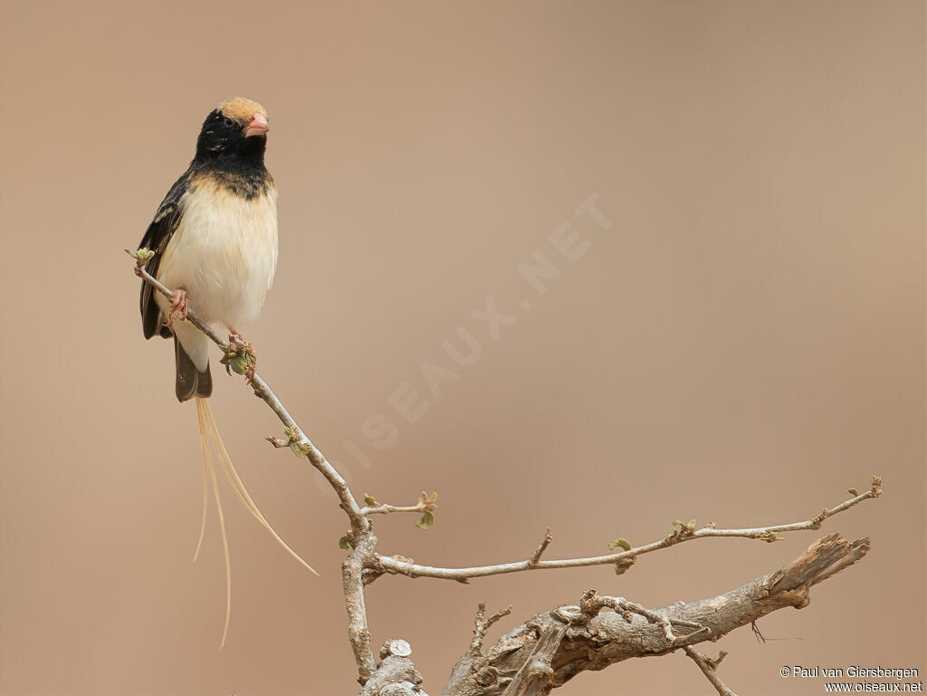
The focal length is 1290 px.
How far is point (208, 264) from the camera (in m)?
0.50
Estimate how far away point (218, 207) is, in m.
0.50
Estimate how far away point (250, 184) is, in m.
0.51
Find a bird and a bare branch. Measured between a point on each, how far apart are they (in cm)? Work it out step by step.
Bird: at (215, 275), depth ~ 49.9 cm
Bare branch: at (622, 554), depth ~ 40.8 cm
Gap across the image ~ 17.4 cm
Depth gap = 49.9 - 40.8 = 9.1 cm
Distance = sqrt(gap across the image**2 + depth gap**2) = sqrt(17.4**2 + 9.1**2) = 19.6 cm
